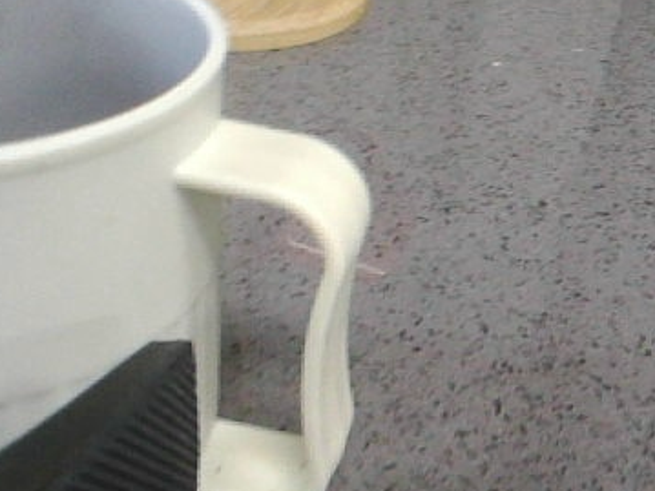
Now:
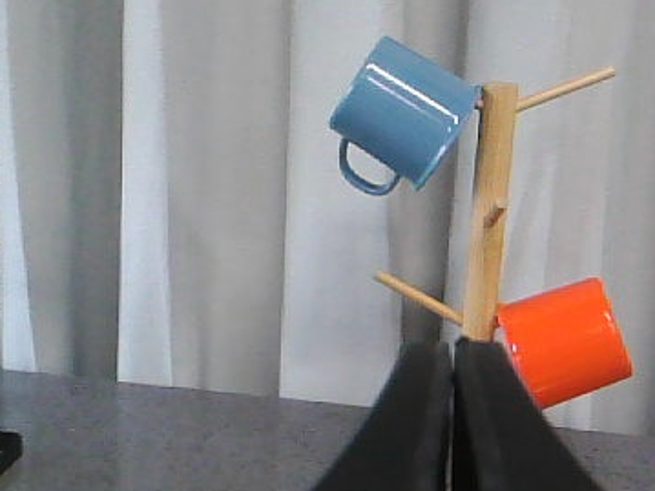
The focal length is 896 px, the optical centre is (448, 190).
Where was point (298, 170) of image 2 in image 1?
out of view
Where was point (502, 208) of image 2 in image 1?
out of view
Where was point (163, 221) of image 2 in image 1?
out of view
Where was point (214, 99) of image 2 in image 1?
out of view
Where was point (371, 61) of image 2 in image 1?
out of view
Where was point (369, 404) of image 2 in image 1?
out of view
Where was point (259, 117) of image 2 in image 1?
out of view
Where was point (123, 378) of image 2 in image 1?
out of view
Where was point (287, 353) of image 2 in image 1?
out of view
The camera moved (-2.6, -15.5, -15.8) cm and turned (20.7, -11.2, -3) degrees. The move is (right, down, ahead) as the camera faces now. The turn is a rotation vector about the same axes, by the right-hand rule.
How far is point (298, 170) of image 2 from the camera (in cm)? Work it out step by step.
Match in image 1: out of view, so can't triangulate
Estimated depth ~ 71.4 cm
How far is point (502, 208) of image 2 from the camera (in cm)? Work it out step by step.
Match in image 1: out of view, so can't triangulate
Estimated depth ~ 49.9 cm
